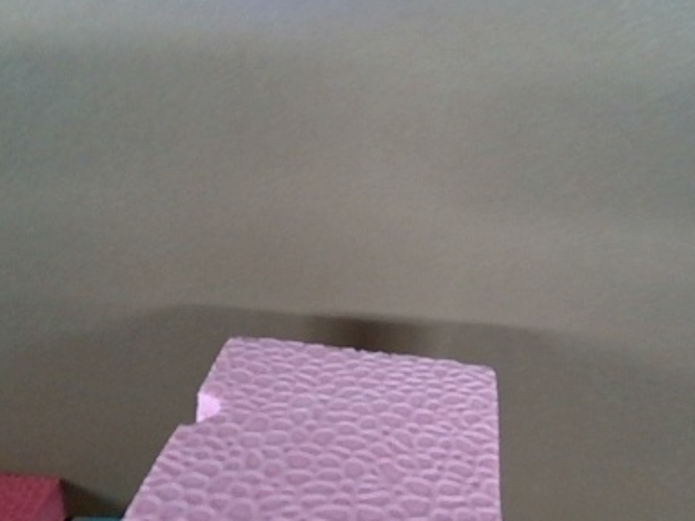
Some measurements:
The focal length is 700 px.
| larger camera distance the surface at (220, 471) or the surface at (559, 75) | the surface at (559, 75) |
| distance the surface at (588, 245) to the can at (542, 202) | not visible |
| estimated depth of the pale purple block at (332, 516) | 0.107 meters |
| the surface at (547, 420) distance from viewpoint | 0.196 meters |
